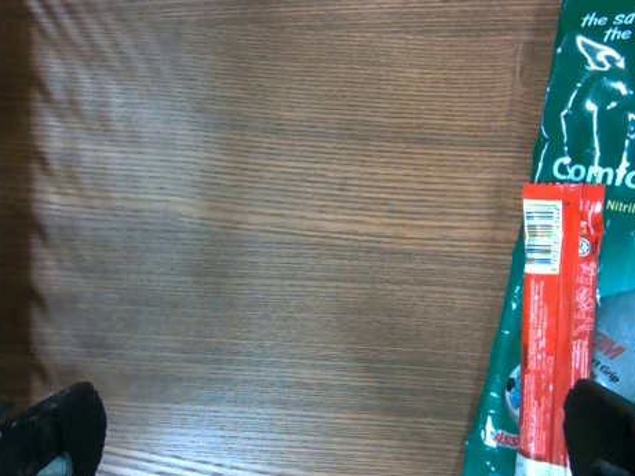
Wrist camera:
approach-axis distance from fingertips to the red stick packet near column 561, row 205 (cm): 10.9
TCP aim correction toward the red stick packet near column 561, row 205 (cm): right 9.6, up 0.5
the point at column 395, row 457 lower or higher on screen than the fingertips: lower
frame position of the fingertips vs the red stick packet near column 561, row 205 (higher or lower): lower
